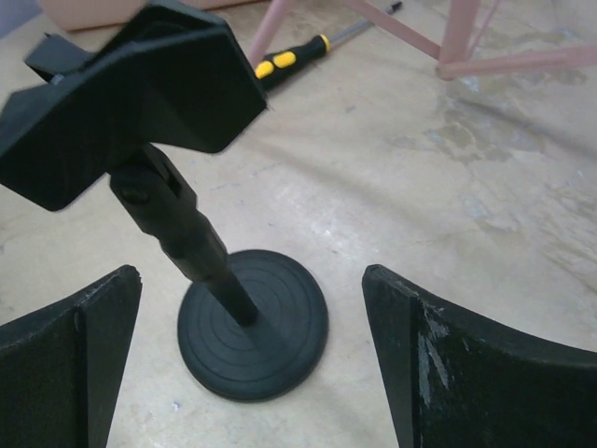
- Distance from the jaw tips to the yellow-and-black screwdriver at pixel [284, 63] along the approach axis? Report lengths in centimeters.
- ~29.0 cm
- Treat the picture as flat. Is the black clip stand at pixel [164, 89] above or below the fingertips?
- above
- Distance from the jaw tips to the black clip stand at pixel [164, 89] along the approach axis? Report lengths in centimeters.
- ~0.6 cm
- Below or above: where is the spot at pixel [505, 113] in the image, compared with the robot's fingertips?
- above
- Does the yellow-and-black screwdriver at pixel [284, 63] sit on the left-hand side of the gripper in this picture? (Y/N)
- N
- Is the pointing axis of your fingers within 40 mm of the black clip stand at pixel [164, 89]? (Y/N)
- N
